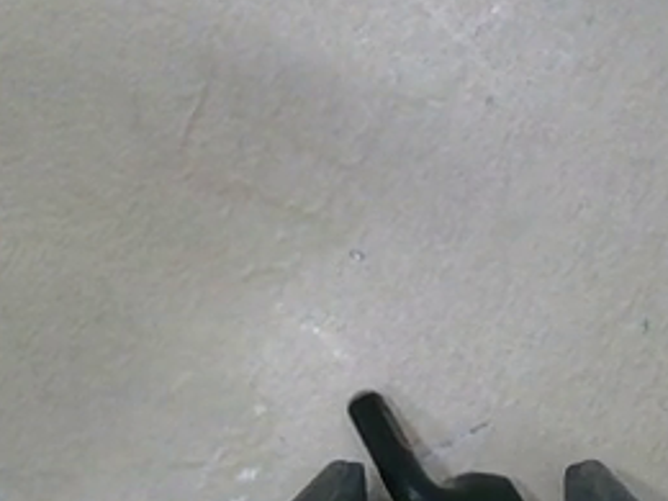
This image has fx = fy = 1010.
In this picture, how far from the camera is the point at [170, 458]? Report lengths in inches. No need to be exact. 6 in
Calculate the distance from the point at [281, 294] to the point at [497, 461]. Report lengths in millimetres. 43 mm
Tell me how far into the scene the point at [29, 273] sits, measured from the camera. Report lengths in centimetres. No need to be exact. 17 cm
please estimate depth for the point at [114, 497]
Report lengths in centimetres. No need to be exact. 16 cm
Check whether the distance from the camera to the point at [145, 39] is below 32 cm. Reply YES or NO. YES
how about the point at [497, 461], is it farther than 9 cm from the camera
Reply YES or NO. YES
